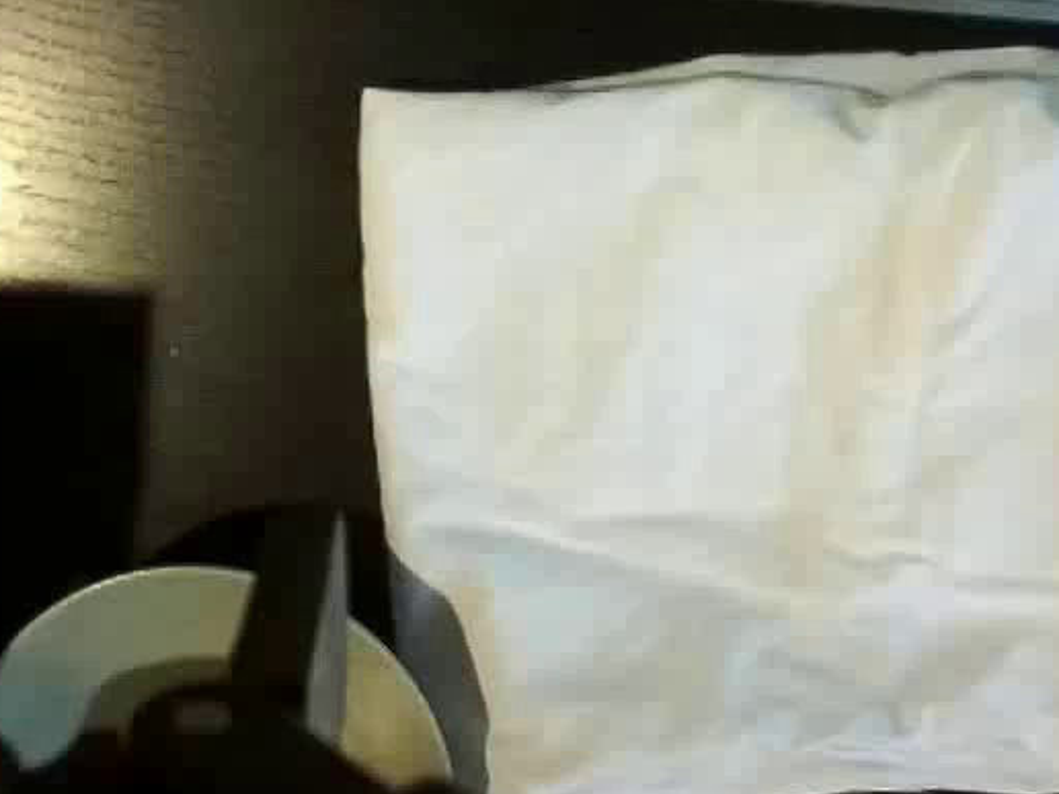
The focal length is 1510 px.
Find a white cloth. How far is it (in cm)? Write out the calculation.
Position in the image: (891, 438)
Edges: (958, 52), (974, 791)
Apparent size = sqrt((974 - 958)^2 + (791 - 52)^2) = 739 px
Physical size: about 24.8 cm
Distance = focal length * physical size / apparent size = 1510 * 24.8 / 739 = 50.7 cm
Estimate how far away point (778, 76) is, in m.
0.471
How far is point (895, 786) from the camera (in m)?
0.517
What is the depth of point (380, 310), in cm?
50.4
